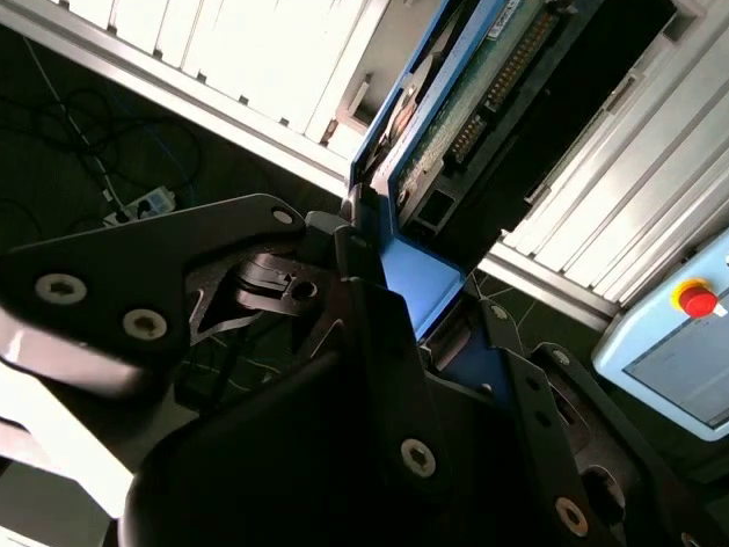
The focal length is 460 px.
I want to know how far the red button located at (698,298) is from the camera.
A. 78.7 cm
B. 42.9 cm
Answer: B
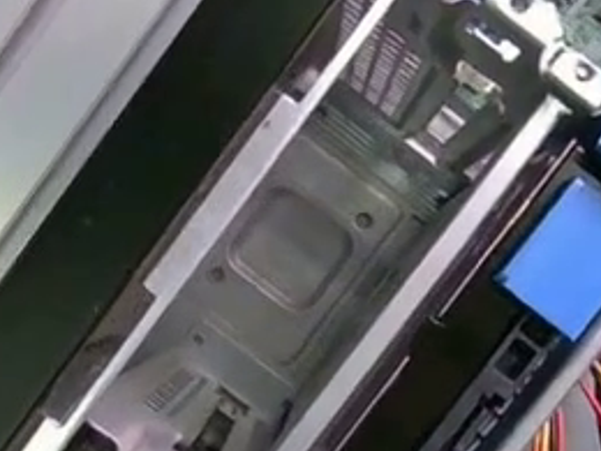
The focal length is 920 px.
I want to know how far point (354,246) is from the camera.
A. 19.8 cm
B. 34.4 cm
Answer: B
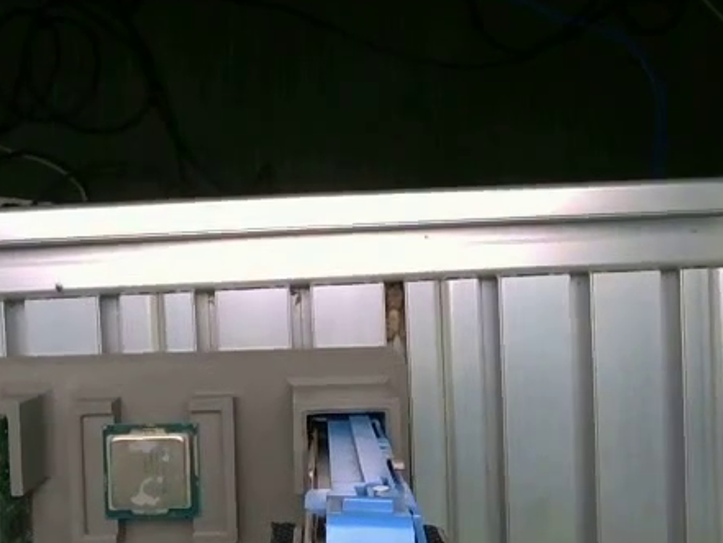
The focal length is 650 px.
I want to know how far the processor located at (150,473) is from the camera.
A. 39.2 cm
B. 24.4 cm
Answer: B
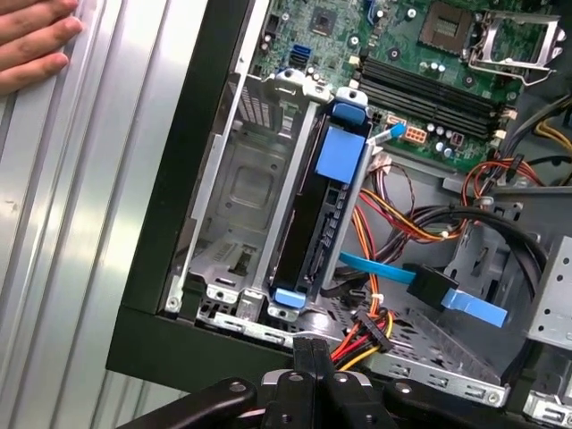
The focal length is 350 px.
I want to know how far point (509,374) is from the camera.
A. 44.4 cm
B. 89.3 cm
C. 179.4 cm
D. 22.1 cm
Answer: D
